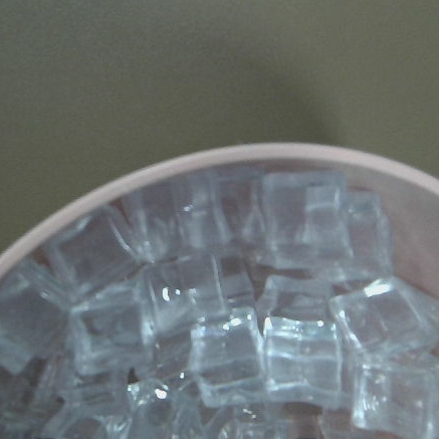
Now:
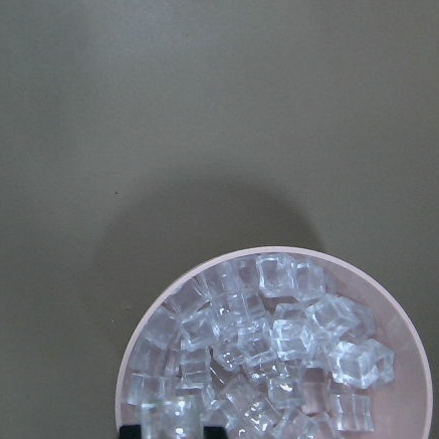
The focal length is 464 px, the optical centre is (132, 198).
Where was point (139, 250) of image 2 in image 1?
[18, 150]
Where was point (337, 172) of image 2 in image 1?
[393, 58]
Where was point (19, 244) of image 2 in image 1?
out of view
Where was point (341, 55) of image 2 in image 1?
out of view
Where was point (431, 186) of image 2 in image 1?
out of view
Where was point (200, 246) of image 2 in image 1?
[136, 158]
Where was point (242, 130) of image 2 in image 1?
out of view
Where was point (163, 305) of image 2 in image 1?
[28, 266]
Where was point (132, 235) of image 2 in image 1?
[7, 119]
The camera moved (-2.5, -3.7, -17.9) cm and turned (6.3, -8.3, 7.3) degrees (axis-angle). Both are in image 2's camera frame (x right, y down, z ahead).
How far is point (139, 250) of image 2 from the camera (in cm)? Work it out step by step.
Match in image 1: (18, 150)
Lens distortion: small
Corrected for the turn = (18, 150) rotated by (-6.3, 8.3, -7.3) degrees = (86, 212)
Disparity in x = 86 - 139 = -53 px
Pixels from centre = 86 - 132 = -46 px
Depth = (focal length * move right - pixels from centre * move ahead) / disparity = (464 * (-2.5) - (-46) * (-17.9)) / (-53) = (-1160 - 823.4) / (-53) = -1983.4 / (-53) = 37.4 cm
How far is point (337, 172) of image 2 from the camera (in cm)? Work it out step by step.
Match in image 1: (393, 58)
Lens distortion: small
Corrected for the turn = (393, 58) rotated by (-6.3, 8.3, -7.3) degrees = (460, 64)
Disparity in x = 460 - 337 = 123 px
Pixels from centre = 460 - 132 = 328 px
Depth = (focal length * move right - pixels from centre * move ahead) / disparity = (464 * (-2.5) - 328 * (-17.9)) / 123 = (-1160 - (-5871.2)) / 123 = 4711.2 / 123 = 38.3 cm
